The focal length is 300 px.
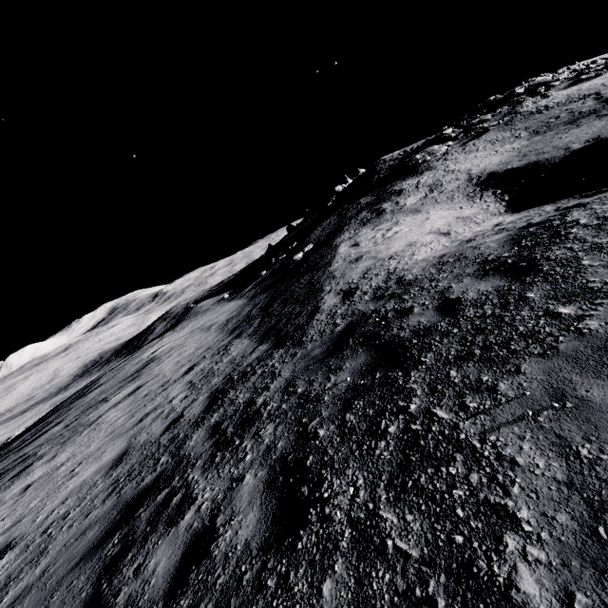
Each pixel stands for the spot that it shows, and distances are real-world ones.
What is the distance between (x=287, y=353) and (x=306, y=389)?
2093 mm

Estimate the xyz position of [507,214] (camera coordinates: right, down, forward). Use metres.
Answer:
(6.60, -2.91, 9.84)

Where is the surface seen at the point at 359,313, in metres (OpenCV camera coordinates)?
(1.17, 0.21, 6.38)

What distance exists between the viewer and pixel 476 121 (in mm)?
25750

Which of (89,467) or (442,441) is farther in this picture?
(89,467)

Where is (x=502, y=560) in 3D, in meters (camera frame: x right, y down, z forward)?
(0.99, 1.29, 1.53)

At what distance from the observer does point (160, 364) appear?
13.7m

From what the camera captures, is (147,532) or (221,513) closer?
(221,513)

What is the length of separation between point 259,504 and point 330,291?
6.58 meters

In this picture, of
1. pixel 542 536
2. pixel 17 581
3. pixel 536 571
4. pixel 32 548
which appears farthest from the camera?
pixel 32 548

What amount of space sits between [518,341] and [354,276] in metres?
6.26

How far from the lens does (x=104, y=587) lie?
9.82 feet

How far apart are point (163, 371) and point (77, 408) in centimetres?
463

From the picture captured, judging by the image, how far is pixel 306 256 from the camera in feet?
67.5

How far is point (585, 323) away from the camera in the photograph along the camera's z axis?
2.63 m

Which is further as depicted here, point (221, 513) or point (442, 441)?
point (221, 513)

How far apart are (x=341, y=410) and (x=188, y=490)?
7.12 ft

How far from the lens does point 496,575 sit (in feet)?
4.88

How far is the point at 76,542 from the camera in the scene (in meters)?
4.07

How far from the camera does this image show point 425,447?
2395 millimetres

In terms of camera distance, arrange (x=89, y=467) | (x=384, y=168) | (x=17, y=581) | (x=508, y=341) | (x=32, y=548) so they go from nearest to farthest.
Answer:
(x=508, y=341), (x=17, y=581), (x=32, y=548), (x=89, y=467), (x=384, y=168)

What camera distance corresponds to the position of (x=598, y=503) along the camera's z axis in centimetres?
151

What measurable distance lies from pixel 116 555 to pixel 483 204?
47.1 ft
